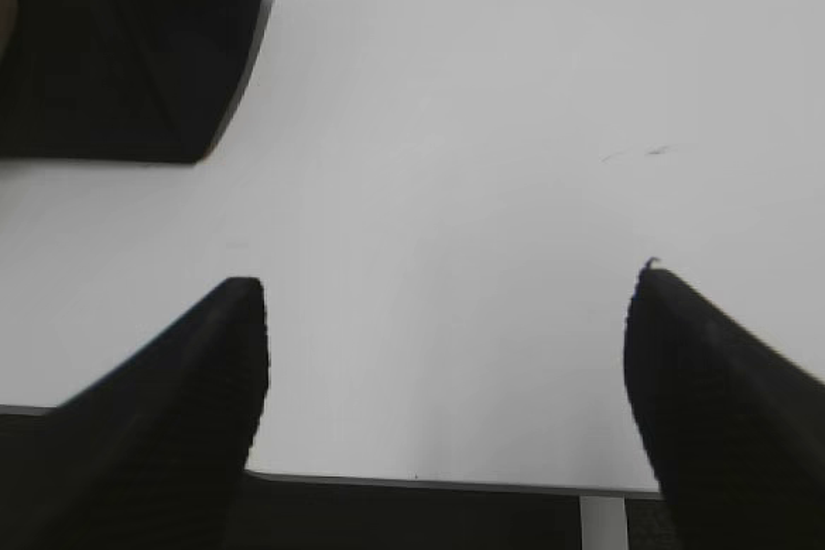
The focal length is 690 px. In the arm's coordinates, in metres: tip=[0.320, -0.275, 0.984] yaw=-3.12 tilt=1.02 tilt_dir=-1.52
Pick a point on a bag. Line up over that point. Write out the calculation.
Bag: at (115, 13)
Going straight down, the gripper lands at: (460, 514)
Gap right in the picture ≈ -0.150 m
Gap up in the picture ≈ 0.195 m
Picture right, in the arm's axes = (cos(yaw), sin(yaw)) = (cos(-3.12), sin(-3.12)) = (-1.000, -0.022)
Picture up, in the arm's axes = (-sin(yaw), cos(yaw)) = (0.022, -1.000)
Move = gap right × picture right + gap up × picture up = -0.150 × (-1.000, -0.022) + 0.195 × (0.022, -1.000) = (0.154, -0.192) m
Target = tip + move = (0.320, -0.275) + (0.154, -0.192) = (0.474, -0.467) m
Distance to move = √(0.154² + (-0.192)²) = 0.246 m
Lined up already (within 0.02 m)? 0.246 ≥ 0.02, so no
